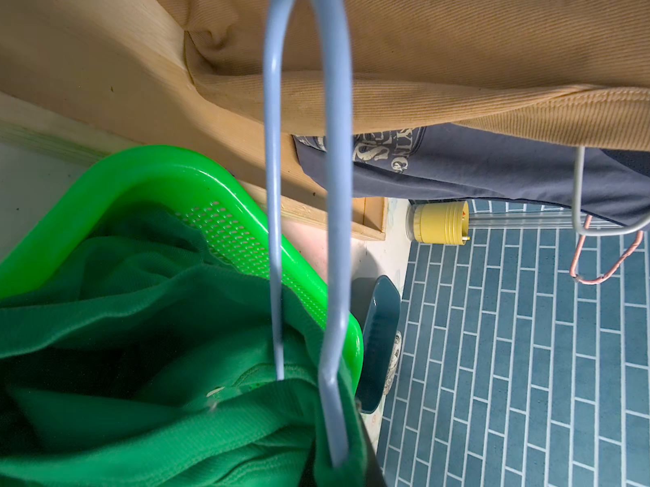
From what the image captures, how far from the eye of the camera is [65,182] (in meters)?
0.218

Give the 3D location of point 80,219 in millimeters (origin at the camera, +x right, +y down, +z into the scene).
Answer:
(-127, -11, 152)

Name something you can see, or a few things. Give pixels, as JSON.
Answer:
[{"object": "pale blue hanger", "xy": [274, 212]}]

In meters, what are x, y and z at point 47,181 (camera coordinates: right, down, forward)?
(-0.198, -0.041, 0.211)

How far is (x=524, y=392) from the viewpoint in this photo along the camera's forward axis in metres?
0.639

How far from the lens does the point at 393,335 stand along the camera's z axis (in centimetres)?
60.5

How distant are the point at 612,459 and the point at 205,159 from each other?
90.7 centimetres

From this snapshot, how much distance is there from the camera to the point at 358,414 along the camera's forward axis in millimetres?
79

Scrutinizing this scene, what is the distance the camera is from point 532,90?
139 millimetres

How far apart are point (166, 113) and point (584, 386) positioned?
3.008 ft

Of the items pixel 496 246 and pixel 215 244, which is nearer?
pixel 215 244

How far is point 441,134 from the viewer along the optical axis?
0.294m

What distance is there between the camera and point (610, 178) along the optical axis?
0.232 metres

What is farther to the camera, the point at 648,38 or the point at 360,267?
the point at 360,267

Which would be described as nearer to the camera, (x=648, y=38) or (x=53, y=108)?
(x=648, y=38)

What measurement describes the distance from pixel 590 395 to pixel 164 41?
95.3cm

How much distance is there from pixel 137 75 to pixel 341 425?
30.3 cm

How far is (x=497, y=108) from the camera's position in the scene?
149mm
